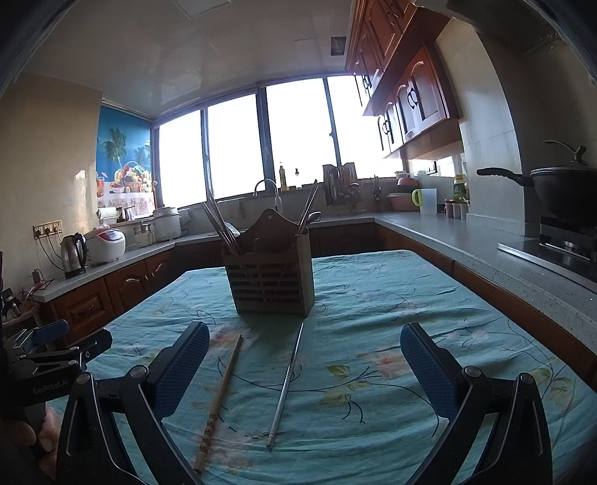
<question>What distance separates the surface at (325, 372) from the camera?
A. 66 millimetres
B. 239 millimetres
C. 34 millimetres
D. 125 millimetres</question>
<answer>B</answer>
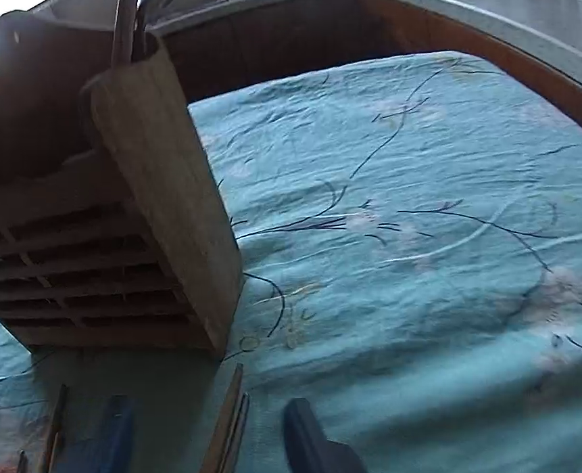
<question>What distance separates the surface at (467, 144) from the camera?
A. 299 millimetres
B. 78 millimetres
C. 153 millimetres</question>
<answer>A</answer>
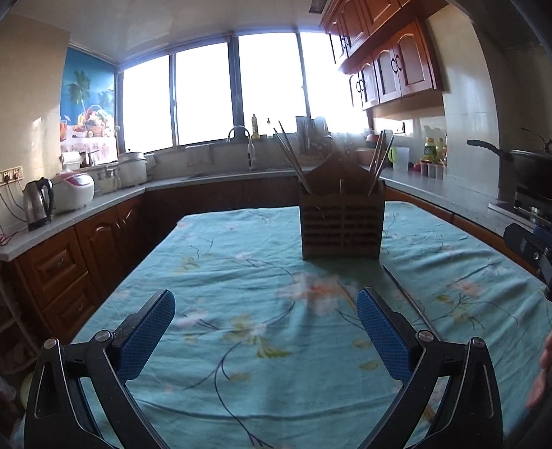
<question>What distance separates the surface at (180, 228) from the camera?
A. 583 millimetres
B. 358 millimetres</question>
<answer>A</answer>
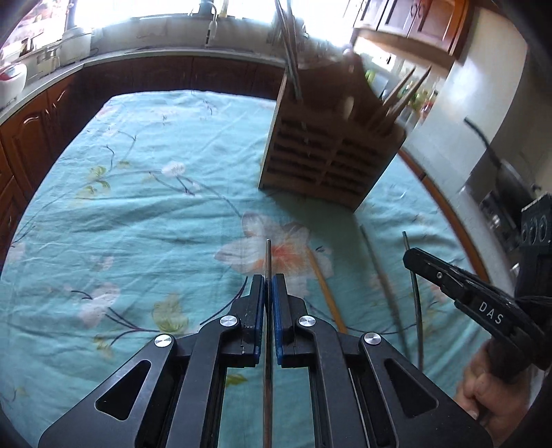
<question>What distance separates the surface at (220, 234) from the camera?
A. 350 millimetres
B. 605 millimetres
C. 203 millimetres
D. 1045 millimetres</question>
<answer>C</answer>
